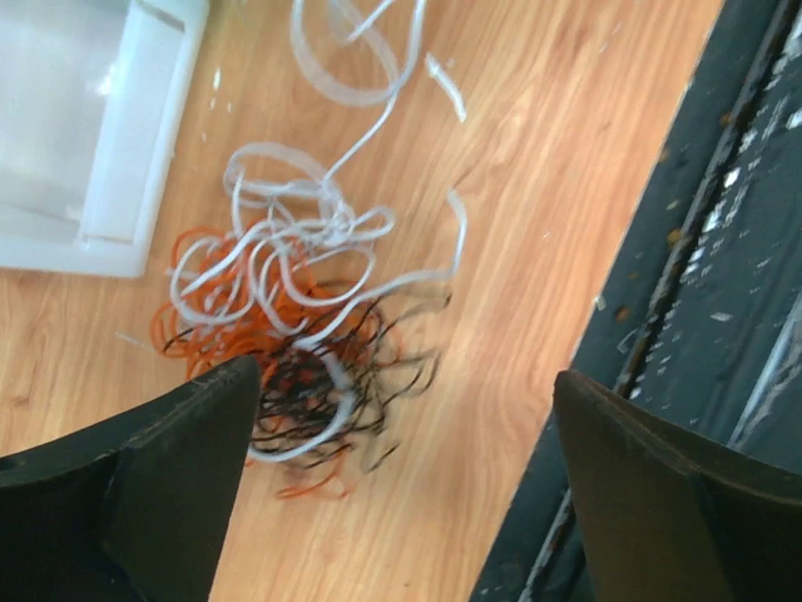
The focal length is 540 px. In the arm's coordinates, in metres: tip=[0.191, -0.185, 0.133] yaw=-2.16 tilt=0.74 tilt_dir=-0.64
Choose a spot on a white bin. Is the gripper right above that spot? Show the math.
White bin: pixel (148, 137)
Where the gripper would land: (397, 310)
Error right in the picture ≈ -0.101 m
Error up in the picture ≈ 0.076 m
Picture right, in the arm's axes = (cos(yaw), sin(yaw)) = (cos(-2.16), sin(-2.16)) = (-0.556, -0.831)
Picture up, in the arm's axes = (-sin(yaw), cos(yaw)) = (0.831, -0.556)
Move = error right · picture right + error up · picture up = -0.101 · (-0.556, -0.831) + 0.076 · (0.831, -0.556) = (0.119, 0.042) m
Goal = tip + move = (0.191, -0.185) + (0.119, 0.042) = (0.310, -0.143) m
Distance to move = √(0.119² + 0.042²) = 0.126 m
Lined up (within 0.02 m)? 0.126 ≥ 0.02, so no
